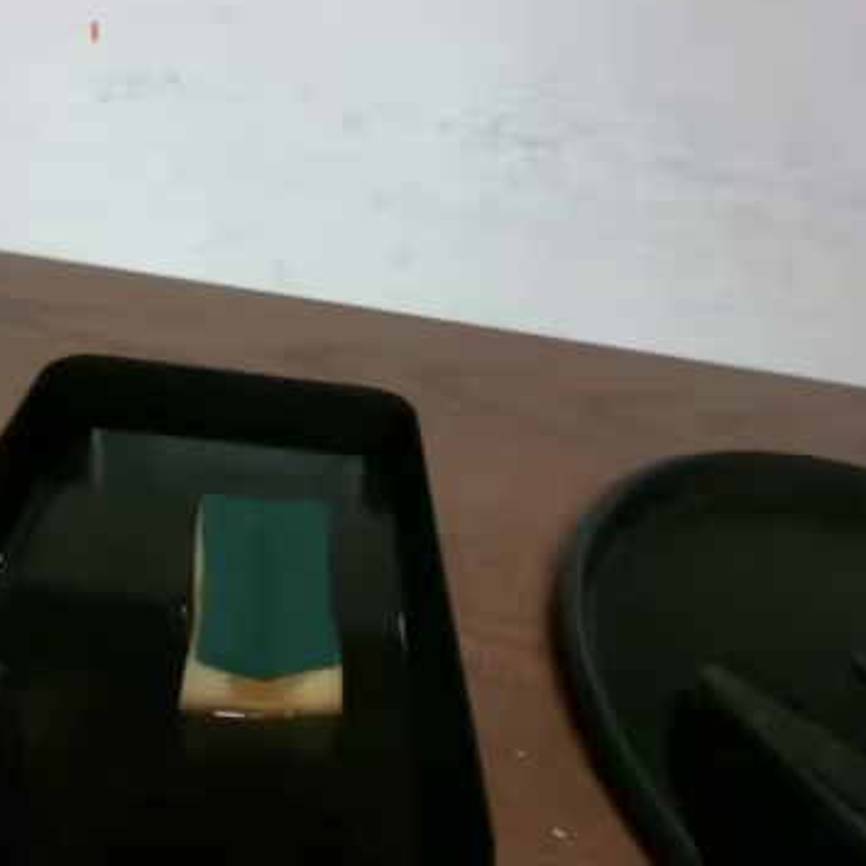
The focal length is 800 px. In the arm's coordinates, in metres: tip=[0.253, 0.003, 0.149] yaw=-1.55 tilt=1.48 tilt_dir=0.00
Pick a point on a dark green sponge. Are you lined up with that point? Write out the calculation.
Dark green sponge: at (270, 632)
Spot straight below the gripper: below the picture
Gap right in the picture ≈ -0.006 m
Gap up in the picture ≈ 0.140 m
Picture right, in the arm's axes = (cos(yaw), sin(yaw)) = (cos(-1.55), sin(-1.55)) = (0.021, -1.000)
Picture up, in the arm's axes = (-sin(yaw), cos(yaw)) = (1.000, 0.021)
Move = gap right * picture right + gap up * picture up = -0.006 * (0.021, -1.000) + 0.140 * (1.000, 0.021) = (0.140, 0.009) m
New position = tip + move = (0.253, 0.003) + (0.140, 0.009) = (0.393, 0.012) m
Distance to move = sqrt(0.140^2 + 0.009^2) = 0.140 m
Lined up (within 0.02 m)? 0.140 >= 0.02, so no
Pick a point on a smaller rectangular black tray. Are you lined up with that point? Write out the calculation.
Smaller rectangular black tray: at (45, 593)
Spot straight below the gripper: below the picture
Gap right in the picture ≈ -0.095 m
Gap up in the picture ≈ 0.168 m
Picture right, in the arm's axes = (cos(yaw), sin(yaw)) = (cos(-1.55), sin(-1.55)) = (0.021, -1.000)
Picture up, in the arm's axes = (-sin(yaw), cos(yaw)) = (1.000, 0.021)
Move = gap right * picture right + gap up * picture up = -0.095 * (0.021, -1.000) + 0.168 * (1.000, 0.021) = (0.166, 0.099) m
New position = tip + move = (0.253, 0.003) + (0.166, 0.099) = (0.419, 0.102) m
Distance to move = sqrt(0.166^2 + 0.099^2) = 0.193 m
Lined up (within 0.02 m)? 0.193 >= 0.02, so no
